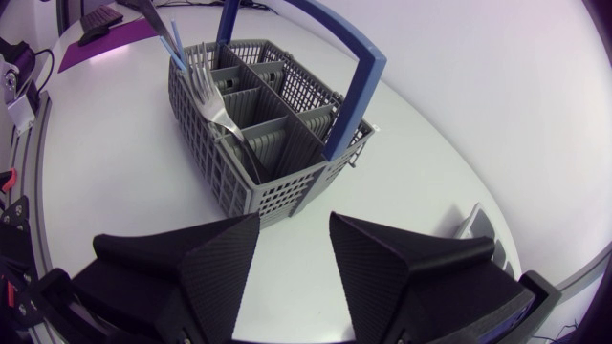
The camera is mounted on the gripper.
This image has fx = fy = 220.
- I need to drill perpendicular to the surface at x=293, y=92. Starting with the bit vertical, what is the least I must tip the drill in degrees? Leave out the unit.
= 86
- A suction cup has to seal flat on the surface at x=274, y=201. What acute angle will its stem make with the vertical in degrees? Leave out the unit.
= 89
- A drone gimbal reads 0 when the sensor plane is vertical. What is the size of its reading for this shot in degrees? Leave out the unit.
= 50
